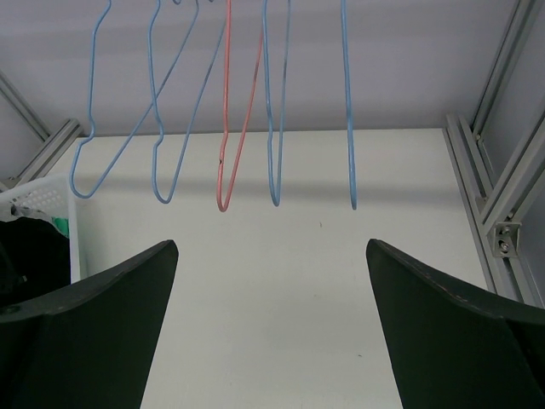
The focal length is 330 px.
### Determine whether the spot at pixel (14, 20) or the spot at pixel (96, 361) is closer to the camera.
spot at pixel (96, 361)

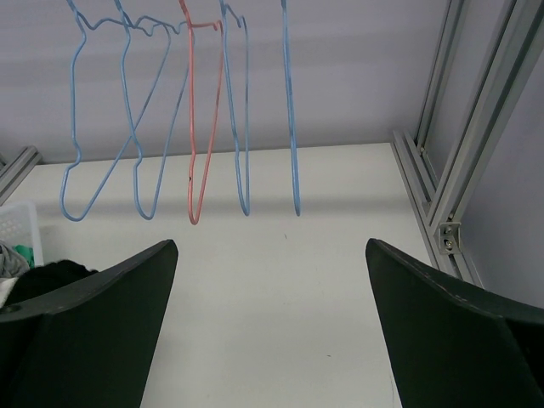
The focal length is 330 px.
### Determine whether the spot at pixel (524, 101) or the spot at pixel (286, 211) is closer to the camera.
spot at pixel (524, 101)

